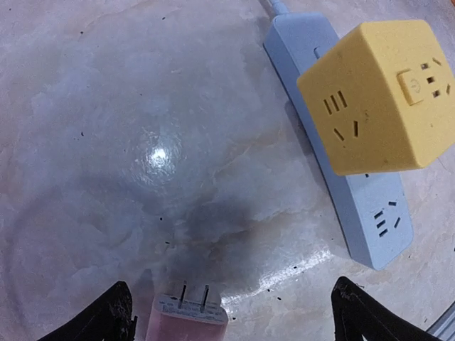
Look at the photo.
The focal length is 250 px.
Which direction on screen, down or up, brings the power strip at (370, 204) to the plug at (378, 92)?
up
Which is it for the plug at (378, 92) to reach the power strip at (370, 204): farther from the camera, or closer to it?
farther
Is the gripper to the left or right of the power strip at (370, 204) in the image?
left
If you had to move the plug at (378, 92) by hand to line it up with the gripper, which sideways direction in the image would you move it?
left
